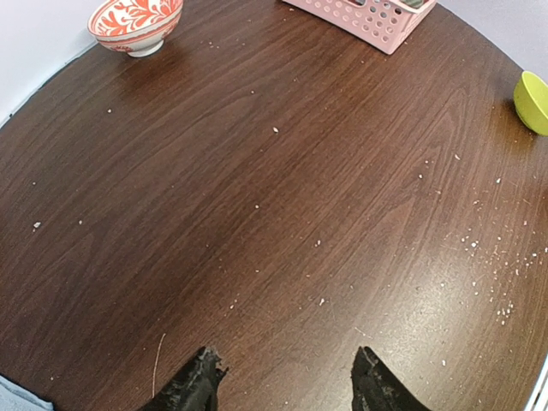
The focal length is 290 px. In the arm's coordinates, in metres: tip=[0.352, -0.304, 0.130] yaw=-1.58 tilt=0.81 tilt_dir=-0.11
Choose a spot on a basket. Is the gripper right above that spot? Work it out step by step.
Basket: at (383, 23)
Where the gripper would land: (268, 342)
Offset right in the picture ≈ 0.128 m
Offset up in the picture ≈ 0.337 m
Picture right, in the arm's axes = (cos(yaw), sin(yaw)) = (cos(-1.58), sin(-1.58)) = (-0.009, -1.000)
Picture up, in the arm's axes = (-sin(yaw), cos(yaw)) = (1.000, -0.009)
Move = offset right × picture right + offset up × picture up = 0.128 × (-0.009, -1.000) + 0.337 × (1.000, -0.009) = (0.336, -0.131) m
New position = tip + move = (0.352, -0.304) + (0.336, -0.131) = (0.688, -0.435) m
Distance to move = √(0.336² + (-0.131)²) = 0.361 m
Lined up (within 0.02 m)? 0.361 ≥ 0.02, so no
